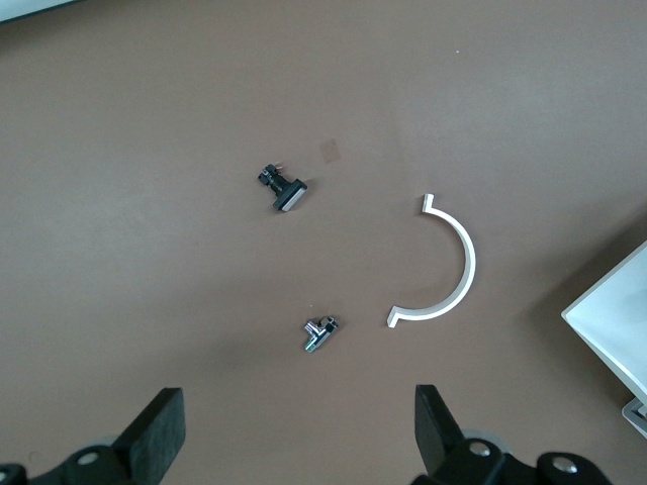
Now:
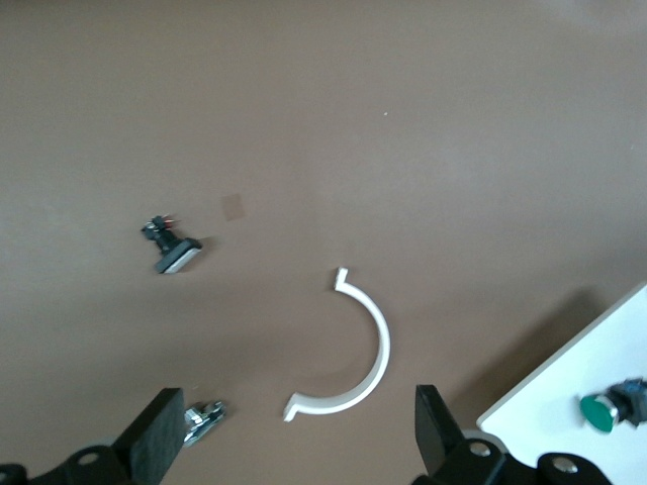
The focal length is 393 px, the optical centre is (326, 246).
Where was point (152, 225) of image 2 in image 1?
[266, 172]
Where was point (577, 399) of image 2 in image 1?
out of view
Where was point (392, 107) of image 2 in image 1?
[463, 44]
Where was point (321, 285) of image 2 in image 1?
[411, 211]
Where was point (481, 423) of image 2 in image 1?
[565, 316]
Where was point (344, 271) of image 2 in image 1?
[430, 197]
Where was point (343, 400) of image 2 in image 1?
[437, 308]
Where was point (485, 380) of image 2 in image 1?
[566, 285]
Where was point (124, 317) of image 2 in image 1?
[251, 251]
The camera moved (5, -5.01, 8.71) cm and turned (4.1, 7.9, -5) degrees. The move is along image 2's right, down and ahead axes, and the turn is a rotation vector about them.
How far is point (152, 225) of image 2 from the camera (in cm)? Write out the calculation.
Match in image 1: (266, 172)
Lens distortion: small
Without the rotation = (266, 172) rotated by (-4.1, -7.9, 5) degrees = (216, 192)
Shift in x = 216 - 152 = 64 px
Pixels from centre = 216 - 326 = -110 px
Depth = (focal length * move right - pixels from centre * move ahead) / shift = (393 * 5 - (-110) * 8.71) / 64 = (1965 - (-958.1)) / 64 = 2923.1 / 64 = 45.7 cm
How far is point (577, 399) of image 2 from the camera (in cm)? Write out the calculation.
Match in image 1: out of view, so can't triangulate
Depth by eye ~ 45.2 cm
